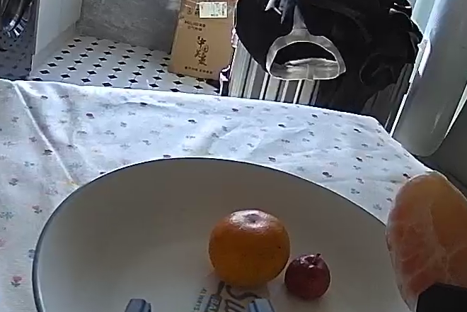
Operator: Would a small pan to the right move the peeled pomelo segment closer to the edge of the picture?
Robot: No.
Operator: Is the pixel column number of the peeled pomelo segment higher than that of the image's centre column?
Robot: Yes.
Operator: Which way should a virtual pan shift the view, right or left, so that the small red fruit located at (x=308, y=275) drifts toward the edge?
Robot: Left.
